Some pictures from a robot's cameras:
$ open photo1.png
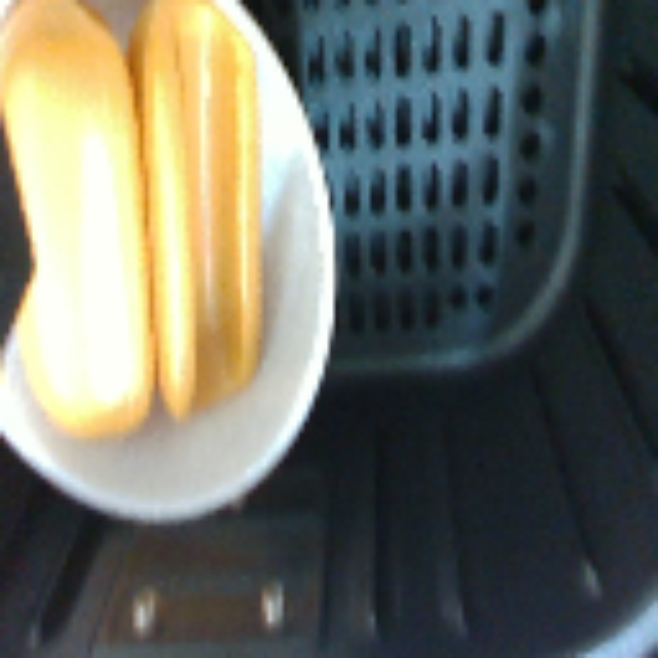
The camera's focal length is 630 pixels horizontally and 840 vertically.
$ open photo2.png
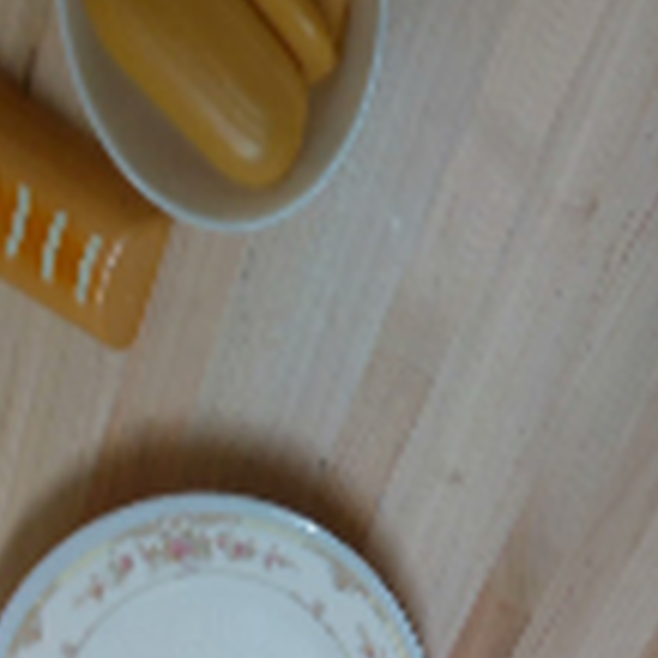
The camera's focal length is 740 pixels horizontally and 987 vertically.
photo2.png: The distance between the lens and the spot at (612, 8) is 12 inches.
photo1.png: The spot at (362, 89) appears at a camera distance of 8 inches.
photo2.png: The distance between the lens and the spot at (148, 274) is 12 inches.
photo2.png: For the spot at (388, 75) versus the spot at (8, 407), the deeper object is the spot at (8, 407).
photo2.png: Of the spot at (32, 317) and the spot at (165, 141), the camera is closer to the spot at (165, 141).
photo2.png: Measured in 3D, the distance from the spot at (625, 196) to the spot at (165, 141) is 8 inches.
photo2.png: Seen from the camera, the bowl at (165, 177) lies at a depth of 11 inches.
